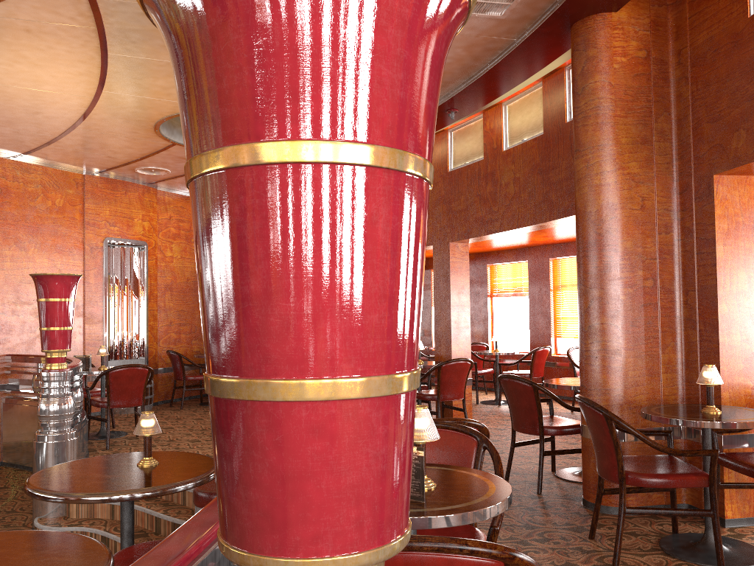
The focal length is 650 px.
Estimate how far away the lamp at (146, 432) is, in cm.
314.5
